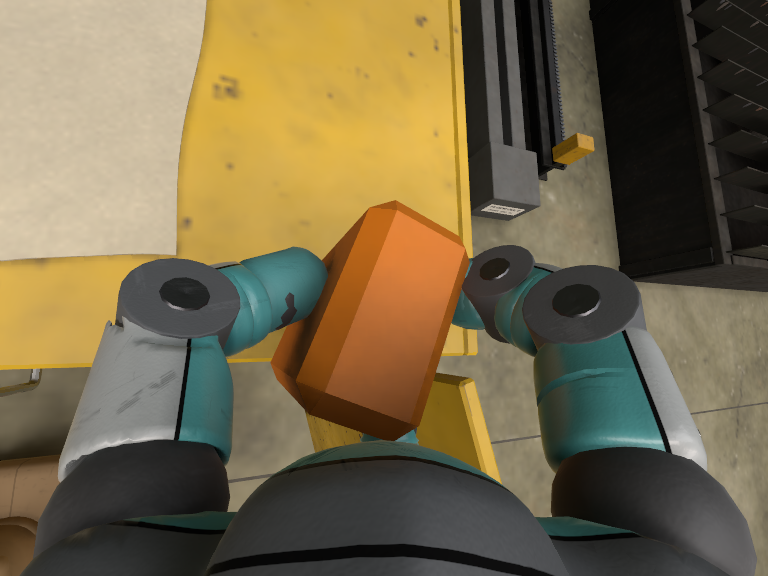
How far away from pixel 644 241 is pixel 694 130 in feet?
2.121

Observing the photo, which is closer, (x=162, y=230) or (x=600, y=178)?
(x=162, y=230)

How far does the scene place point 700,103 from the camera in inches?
76.90

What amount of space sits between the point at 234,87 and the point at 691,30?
2.976 m

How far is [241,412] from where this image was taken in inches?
53.25

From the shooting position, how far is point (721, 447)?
2.441 meters

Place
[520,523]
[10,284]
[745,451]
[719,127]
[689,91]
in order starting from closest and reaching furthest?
[520,523]
[10,284]
[689,91]
[745,451]
[719,127]

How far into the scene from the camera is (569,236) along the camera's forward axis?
7.147ft

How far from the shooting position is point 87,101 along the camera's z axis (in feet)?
0.613

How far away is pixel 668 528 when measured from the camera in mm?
44

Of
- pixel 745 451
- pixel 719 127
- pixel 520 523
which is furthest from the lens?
pixel 719 127

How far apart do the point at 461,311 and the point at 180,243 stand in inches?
6.63

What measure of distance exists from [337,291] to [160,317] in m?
0.037

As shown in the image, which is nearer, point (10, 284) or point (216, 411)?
point (216, 411)

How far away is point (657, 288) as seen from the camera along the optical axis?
243.2 cm

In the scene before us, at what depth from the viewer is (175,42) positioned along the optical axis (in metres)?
0.208

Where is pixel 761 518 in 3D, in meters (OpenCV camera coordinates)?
(2.717, 1.659, 2.494)

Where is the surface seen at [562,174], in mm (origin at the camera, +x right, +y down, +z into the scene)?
(1153, -733, 2238)

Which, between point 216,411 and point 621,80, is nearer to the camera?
point 216,411

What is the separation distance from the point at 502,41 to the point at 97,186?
7.738ft

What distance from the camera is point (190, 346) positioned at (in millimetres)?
68

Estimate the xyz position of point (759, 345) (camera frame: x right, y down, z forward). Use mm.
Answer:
(3055, 468, 2819)

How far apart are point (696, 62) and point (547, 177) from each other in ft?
3.294
